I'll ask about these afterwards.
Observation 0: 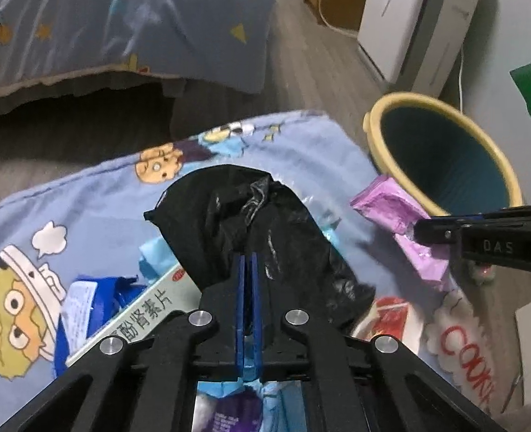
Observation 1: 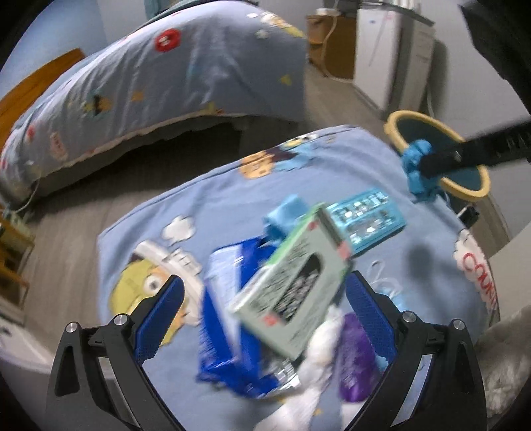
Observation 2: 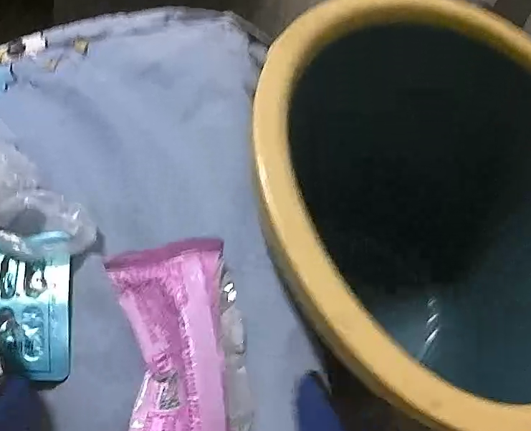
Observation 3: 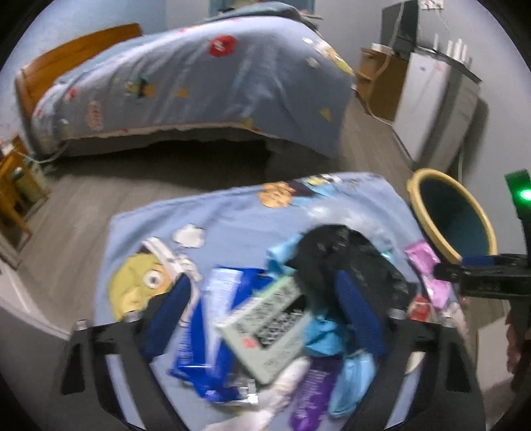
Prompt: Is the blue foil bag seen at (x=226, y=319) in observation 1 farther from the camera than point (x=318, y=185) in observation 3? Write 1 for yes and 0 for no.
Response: 0

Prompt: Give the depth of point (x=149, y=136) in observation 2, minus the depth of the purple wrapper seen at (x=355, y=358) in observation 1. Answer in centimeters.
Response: 7.9cm

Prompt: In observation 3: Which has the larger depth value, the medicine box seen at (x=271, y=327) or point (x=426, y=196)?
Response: point (x=426, y=196)

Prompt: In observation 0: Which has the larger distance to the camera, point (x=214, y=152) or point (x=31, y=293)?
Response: point (x=214, y=152)

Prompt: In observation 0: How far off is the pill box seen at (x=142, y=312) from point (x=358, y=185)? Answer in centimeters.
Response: 24.0cm

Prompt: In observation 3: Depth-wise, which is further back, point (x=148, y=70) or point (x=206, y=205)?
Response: point (x=148, y=70)

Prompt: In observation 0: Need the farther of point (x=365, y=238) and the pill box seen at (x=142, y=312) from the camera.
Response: point (x=365, y=238)

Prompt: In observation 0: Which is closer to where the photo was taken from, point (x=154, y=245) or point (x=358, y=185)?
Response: point (x=154, y=245)

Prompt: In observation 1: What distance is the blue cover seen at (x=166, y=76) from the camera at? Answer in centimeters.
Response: 39.3cm

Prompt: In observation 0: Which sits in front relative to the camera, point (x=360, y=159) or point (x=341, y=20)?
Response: point (x=360, y=159)

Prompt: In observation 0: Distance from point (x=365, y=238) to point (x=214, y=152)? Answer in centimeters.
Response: 17.9cm

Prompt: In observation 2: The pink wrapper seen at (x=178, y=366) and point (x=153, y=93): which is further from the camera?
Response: point (x=153, y=93)

